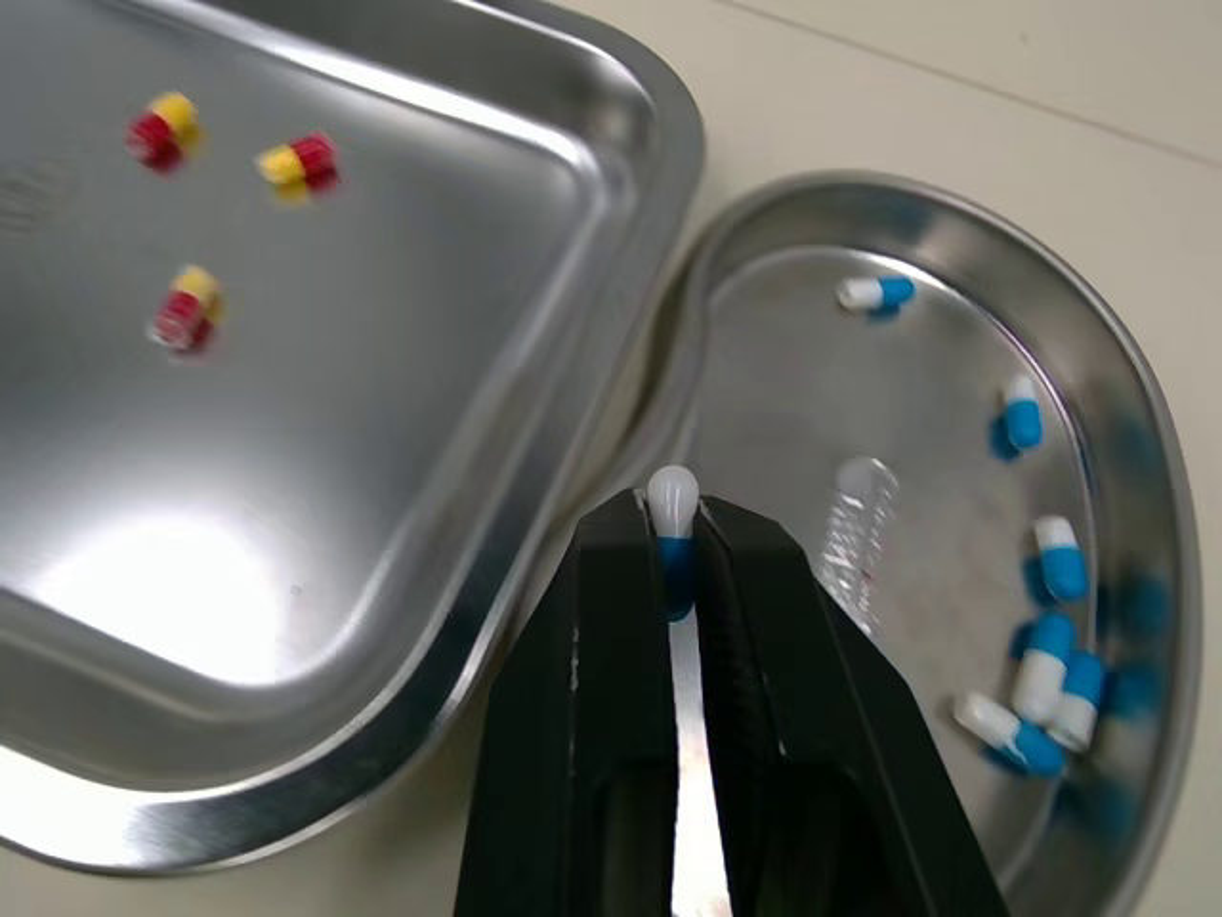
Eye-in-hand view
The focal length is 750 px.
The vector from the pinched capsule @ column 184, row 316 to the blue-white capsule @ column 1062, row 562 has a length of 7.8 inches.
